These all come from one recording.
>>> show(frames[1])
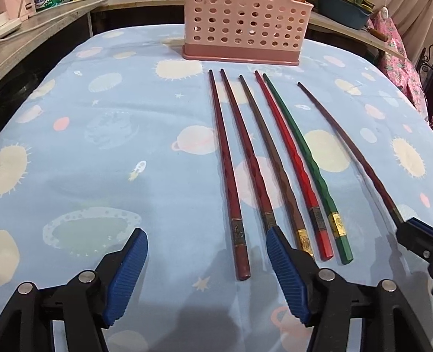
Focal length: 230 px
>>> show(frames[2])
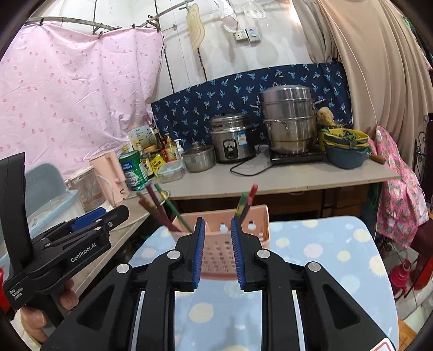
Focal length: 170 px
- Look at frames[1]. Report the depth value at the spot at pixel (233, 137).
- 19.8 centimetres
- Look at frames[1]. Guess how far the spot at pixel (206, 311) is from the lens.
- 11.3 centimetres
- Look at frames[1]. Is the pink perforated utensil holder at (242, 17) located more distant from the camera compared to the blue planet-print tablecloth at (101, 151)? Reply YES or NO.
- YES
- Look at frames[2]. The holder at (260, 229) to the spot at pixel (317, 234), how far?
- 17.9 centimetres
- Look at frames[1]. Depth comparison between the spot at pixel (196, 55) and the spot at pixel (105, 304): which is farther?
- the spot at pixel (196, 55)
